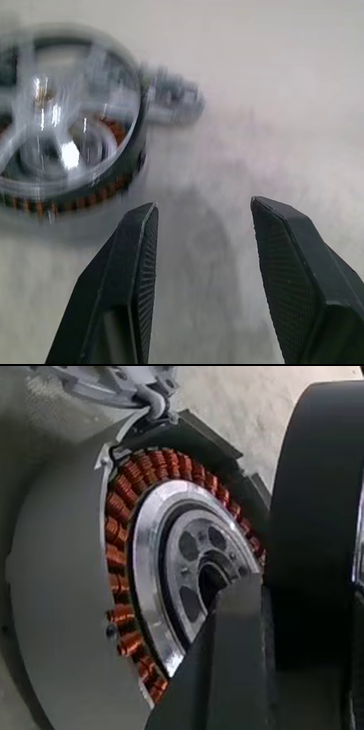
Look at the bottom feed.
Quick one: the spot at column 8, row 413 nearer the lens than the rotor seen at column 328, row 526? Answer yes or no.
no

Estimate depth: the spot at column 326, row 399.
10.8 centimetres

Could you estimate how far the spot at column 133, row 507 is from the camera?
12.4 centimetres

